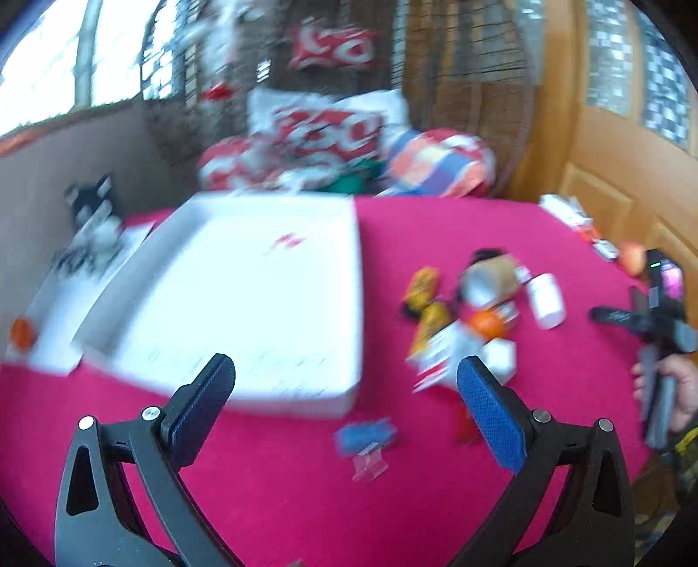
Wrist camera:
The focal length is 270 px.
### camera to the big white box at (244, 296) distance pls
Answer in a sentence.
That's 25.7 centimetres.

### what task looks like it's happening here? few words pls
Sorting small items into a box

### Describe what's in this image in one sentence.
A two-fingered gripper with blue pads is held over a bright pink surface with a large, shallow white box and a cluster of small items, with red-and-white cushions behind and a person's hand holding a similar device at the right.

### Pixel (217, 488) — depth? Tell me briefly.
12.0 centimetres.

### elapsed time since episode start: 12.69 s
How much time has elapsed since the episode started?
12.69 s have elapsed since the episode started.

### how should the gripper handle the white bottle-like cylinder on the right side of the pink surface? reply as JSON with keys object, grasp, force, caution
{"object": "white bottle-like cylinder", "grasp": "close the fingers across its sides", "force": "light to moderate", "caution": "it may roll or tip, so center the fingers before closing"}

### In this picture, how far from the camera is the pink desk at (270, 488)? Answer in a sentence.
That's 12.8 centimetres.

